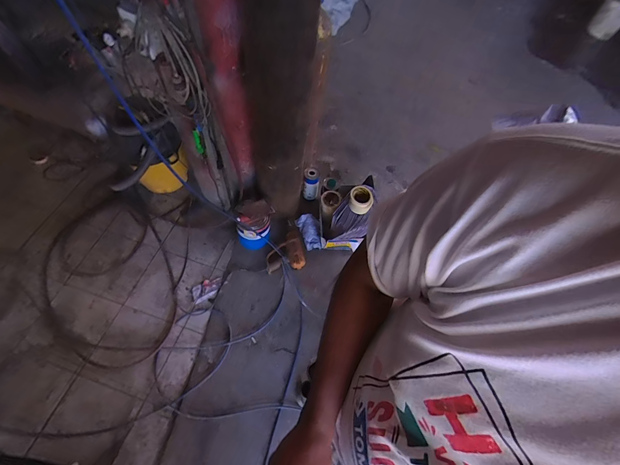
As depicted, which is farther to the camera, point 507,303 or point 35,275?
point 35,275

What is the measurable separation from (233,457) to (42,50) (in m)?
1.879

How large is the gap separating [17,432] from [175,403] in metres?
0.585

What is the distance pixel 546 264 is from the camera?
0.533 feet

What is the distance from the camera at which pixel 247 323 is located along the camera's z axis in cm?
141.9

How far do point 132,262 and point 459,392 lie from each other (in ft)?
5.483

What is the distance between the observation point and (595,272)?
145 millimetres

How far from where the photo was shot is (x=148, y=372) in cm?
129.2

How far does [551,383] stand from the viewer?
0.163 metres

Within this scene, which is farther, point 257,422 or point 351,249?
point 351,249

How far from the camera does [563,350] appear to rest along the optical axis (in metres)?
0.154

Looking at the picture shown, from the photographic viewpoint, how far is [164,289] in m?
1.467

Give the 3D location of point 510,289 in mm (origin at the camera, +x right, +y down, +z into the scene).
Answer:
(114, 33, 173)

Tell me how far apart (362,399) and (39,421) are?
1.509 m

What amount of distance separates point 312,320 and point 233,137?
0.889 metres

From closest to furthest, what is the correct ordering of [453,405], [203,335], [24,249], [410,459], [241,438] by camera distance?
1. [453,405]
2. [410,459]
3. [241,438]
4. [203,335]
5. [24,249]

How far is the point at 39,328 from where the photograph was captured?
1.343m

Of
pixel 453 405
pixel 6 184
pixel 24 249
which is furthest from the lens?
pixel 6 184

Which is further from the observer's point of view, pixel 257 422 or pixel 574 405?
pixel 257 422

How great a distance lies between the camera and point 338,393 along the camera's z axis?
0.410m

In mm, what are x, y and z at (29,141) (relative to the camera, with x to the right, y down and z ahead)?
(-1719, -559, 1862)

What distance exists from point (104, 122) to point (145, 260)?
2.436 feet

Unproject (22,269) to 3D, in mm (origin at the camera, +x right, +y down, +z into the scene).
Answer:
(-1394, 178, 1470)
